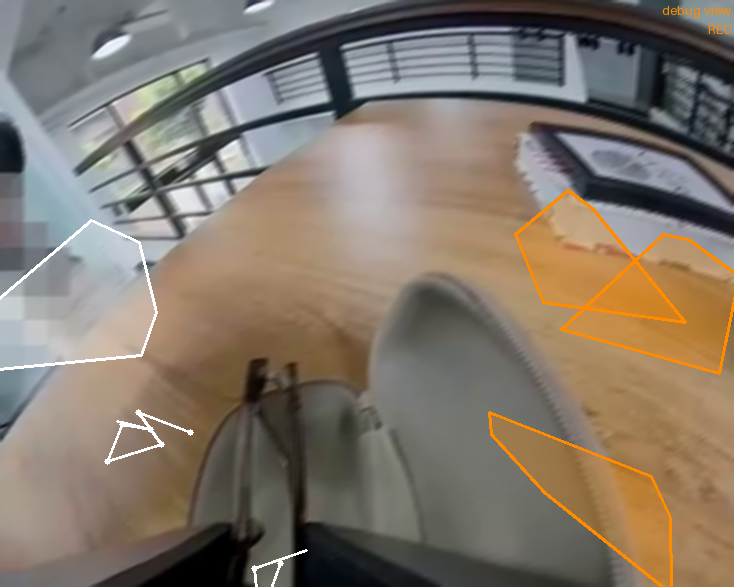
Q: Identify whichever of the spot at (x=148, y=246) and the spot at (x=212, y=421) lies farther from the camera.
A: The spot at (x=148, y=246).
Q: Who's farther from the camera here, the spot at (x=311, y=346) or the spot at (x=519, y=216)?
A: The spot at (x=519, y=216).
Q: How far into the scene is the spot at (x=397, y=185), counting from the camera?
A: Approximately 33.5cm.
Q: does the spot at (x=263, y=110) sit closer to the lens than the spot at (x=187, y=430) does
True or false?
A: False.
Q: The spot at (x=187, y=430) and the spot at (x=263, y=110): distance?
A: Approximately 813.8cm.
